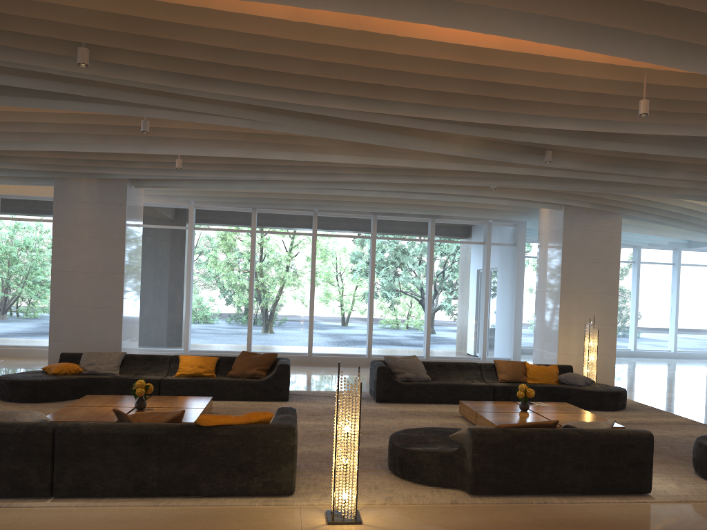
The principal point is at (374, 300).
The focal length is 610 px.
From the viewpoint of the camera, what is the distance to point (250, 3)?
492cm

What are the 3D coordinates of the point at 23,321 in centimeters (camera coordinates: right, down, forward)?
(-769, 46, 1339)

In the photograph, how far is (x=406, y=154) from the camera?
850cm

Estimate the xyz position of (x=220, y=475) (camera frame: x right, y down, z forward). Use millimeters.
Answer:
(-1237, 1404, 4914)

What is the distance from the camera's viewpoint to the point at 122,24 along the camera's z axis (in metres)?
4.95

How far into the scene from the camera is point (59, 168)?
32.9 ft

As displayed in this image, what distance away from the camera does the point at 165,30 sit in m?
5.05

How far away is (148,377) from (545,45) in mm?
6968

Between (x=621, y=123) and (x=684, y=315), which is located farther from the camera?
(x=684, y=315)

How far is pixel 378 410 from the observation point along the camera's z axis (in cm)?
883

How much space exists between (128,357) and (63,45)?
5.60 meters

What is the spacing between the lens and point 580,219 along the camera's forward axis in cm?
1227

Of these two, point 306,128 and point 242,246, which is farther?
point 242,246

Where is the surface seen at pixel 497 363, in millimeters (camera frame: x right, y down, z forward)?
(2072, 1064, 10335)

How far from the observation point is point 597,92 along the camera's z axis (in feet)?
20.0

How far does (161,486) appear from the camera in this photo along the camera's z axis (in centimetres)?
486

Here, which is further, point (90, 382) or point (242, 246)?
point (242, 246)

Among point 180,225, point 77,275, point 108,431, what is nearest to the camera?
point 108,431

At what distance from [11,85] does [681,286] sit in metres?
19.3

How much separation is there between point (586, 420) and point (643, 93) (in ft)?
12.8

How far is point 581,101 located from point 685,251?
51.5 feet

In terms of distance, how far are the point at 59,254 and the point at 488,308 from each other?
9287mm

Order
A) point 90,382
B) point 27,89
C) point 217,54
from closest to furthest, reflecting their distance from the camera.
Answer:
point 217,54 → point 27,89 → point 90,382
